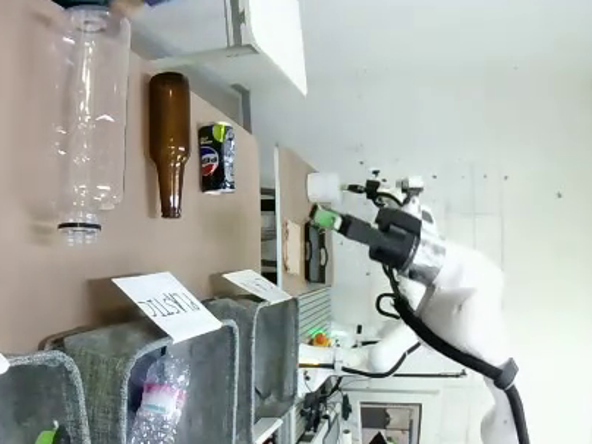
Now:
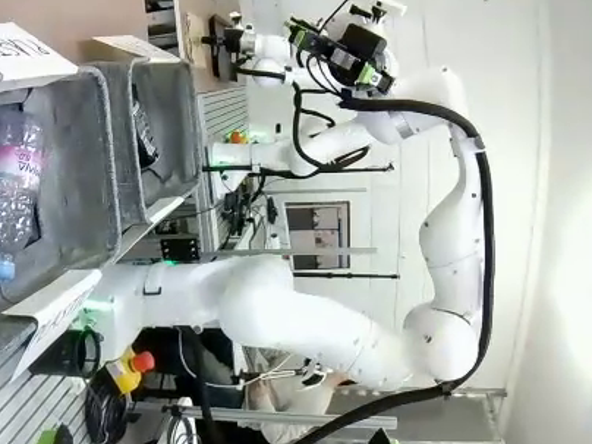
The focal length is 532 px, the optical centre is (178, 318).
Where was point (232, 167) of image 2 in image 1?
[314, 368]
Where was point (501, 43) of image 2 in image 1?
[573, 240]
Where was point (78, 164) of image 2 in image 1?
[205, 396]
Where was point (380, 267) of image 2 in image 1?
out of view
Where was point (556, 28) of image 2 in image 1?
out of view
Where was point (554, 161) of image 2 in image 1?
out of view
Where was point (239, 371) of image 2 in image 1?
out of view
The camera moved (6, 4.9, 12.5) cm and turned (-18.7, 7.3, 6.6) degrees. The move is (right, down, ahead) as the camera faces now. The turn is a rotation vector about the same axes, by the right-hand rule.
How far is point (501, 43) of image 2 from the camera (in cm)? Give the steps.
In image 1: (573, 240)
Lens distortion: too large to triangulate
Depth by eye ≈ 267.8 cm
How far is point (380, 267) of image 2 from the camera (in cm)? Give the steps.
In image 1: out of view, so can't triangulate
Depth by eye ≈ 347.9 cm
